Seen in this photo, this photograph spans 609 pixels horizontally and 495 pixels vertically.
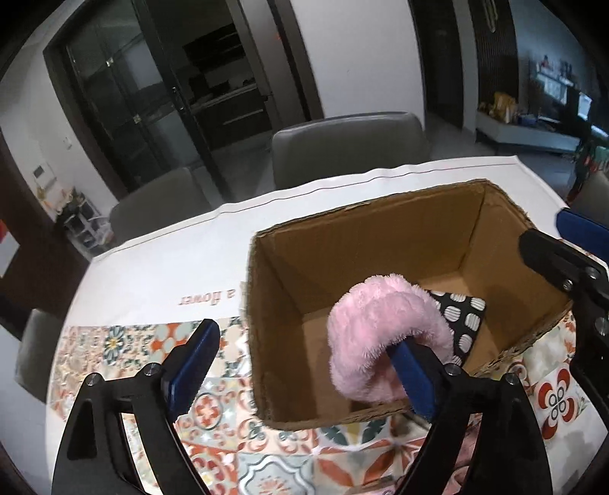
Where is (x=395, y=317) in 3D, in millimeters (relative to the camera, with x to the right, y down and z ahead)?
(41, 26, 95)

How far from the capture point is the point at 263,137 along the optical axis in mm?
2760

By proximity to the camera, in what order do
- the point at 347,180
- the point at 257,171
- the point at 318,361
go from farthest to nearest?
the point at 257,171, the point at 347,180, the point at 318,361

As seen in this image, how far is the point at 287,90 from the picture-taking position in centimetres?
108.0

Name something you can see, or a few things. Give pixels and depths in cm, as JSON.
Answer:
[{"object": "open cardboard box", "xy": [365, 243], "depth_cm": 20.7}, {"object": "fluffy pink slipper", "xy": [380, 334], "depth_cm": 9.4}, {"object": "patterned tile runner", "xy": [126, 342], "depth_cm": 34.2}]

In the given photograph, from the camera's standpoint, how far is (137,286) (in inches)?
17.16

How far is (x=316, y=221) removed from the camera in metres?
0.186

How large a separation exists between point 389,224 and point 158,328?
15.51 inches

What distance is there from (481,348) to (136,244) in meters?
0.801

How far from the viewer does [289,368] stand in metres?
0.175

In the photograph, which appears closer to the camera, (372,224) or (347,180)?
(372,224)

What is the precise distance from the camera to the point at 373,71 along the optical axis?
86.5 cm

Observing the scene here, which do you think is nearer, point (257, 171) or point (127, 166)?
point (127, 166)

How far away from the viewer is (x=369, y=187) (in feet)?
1.442

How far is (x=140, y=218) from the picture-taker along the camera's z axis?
0.568 m

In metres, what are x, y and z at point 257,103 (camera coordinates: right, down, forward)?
(-0.577, -2.009, 2.513)

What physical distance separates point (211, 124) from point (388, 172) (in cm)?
309.6

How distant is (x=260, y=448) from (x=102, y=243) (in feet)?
6.227
